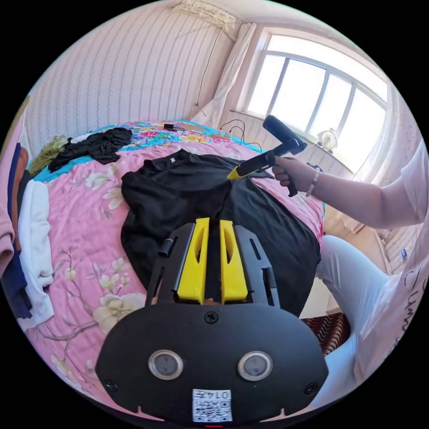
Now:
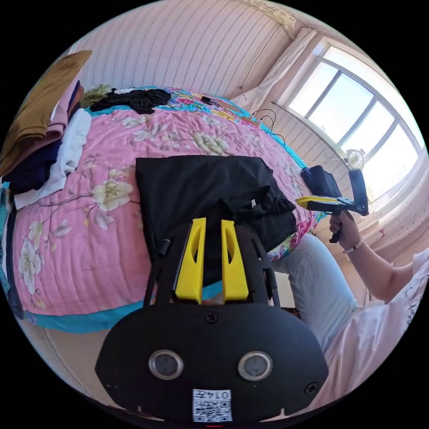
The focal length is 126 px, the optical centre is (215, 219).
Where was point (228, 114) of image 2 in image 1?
[197, 136]
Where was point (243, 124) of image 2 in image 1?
[216, 142]
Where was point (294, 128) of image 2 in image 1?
[260, 129]
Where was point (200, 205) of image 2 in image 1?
hidden
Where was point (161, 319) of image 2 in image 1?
on the gripper
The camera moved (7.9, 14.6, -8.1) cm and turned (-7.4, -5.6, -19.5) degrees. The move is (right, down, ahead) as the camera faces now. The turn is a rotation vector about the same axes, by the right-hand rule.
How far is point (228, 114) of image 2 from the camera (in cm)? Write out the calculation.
Match in image 1: (197, 136)
Lens distortion: too large to triangulate
Depth by eye ≈ 96.0 cm
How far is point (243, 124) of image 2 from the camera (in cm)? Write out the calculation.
Match in image 1: (216, 142)
Lens distortion: too large to triangulate
Depth by eye ≈ 99.0 cm
